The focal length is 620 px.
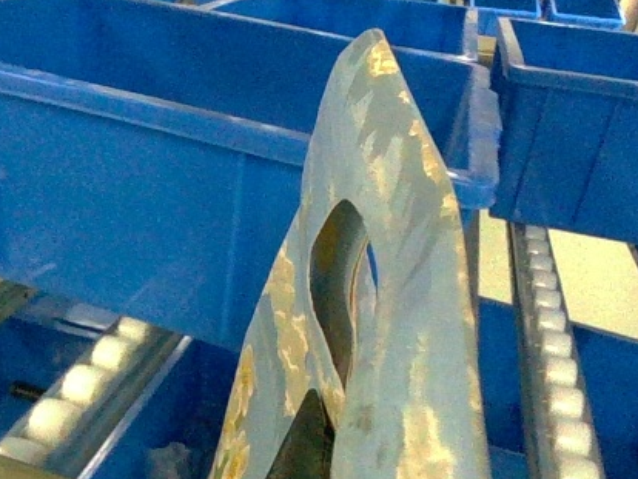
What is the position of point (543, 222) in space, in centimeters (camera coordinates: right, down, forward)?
(24.1, -1.8, 68.5)

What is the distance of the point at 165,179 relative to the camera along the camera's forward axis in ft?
1.19

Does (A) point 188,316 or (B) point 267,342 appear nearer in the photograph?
(B) point 267,342

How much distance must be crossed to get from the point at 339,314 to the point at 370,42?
0.05m

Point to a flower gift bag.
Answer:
[382,393]

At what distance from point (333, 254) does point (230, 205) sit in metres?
0.25

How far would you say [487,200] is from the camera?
32.7 cm

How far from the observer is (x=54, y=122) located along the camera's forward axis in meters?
0.37

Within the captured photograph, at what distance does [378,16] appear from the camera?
3.421 ft

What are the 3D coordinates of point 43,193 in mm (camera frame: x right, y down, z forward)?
(-180, -30, 393)

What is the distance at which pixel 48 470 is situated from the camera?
1.132ft

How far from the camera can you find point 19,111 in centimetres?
37.0

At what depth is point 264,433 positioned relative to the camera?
125mm

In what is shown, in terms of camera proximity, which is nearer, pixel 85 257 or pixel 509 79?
pixel 85 257

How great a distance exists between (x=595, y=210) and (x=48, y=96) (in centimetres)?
54.8

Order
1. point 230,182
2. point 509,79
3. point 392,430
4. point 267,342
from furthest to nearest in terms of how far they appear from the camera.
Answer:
1. point 509,79
2. point 230,182
3. point 267,342
4. point 392,430

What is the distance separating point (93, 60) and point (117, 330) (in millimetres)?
393

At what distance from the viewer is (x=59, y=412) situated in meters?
0.37
